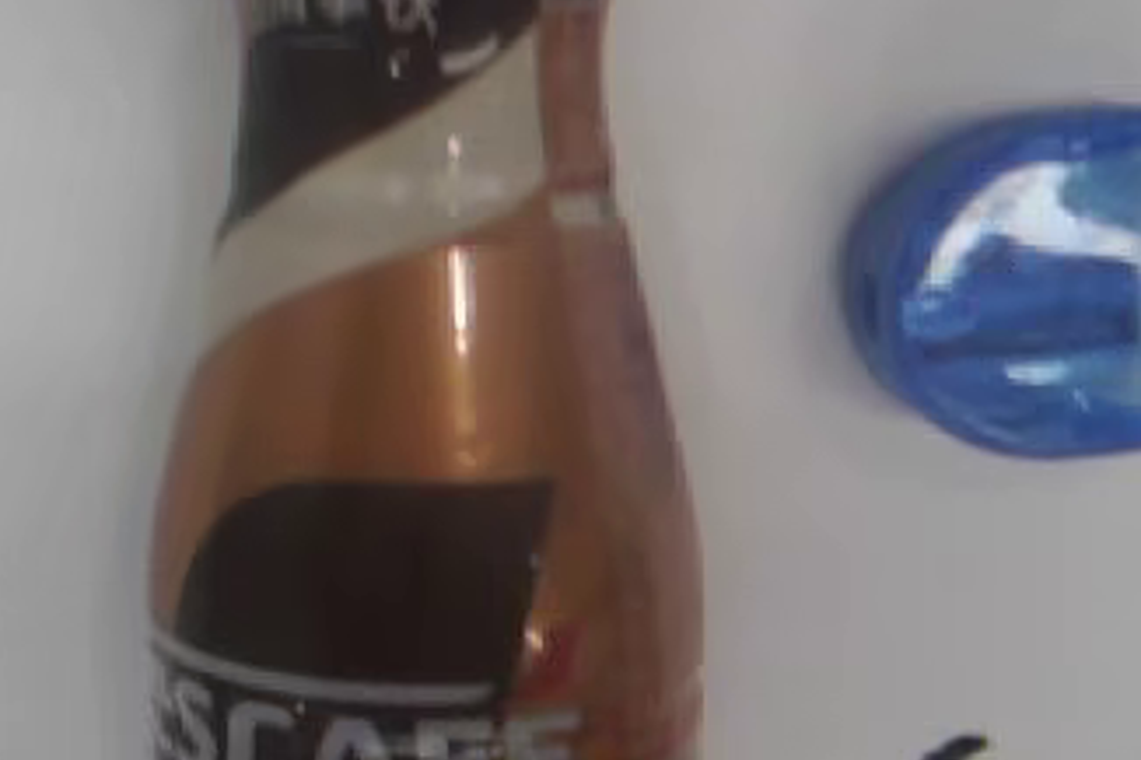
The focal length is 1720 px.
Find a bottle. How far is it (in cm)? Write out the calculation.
Position in the image: (425, 583)
Endpoints: (162, 495), (687, 495)
Span in pixels = 687 - 162 = 525 px
Actual span ≈ 5.1 cm
Distance = focal length * actual span / span in pixels = 1720 * 5.1 / 525 = 16.7 cm
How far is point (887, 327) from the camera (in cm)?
18.8
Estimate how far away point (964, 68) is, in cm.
19.7
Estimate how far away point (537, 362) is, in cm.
15.5
